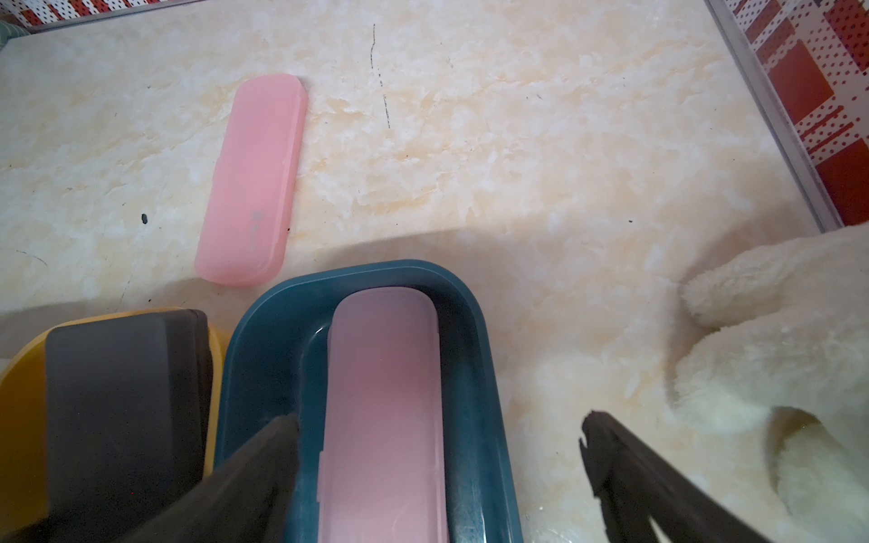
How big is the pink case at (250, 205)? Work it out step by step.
Physical size ≈ 22.8 cm
Opposite edges: (233, 285), (279, 74)
Size in pixels = sqrt((279 - 233)^2 + (285 - 74)^2) = 216 px
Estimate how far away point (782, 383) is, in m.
0.154
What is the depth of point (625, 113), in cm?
30.2
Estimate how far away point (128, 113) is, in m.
0.369
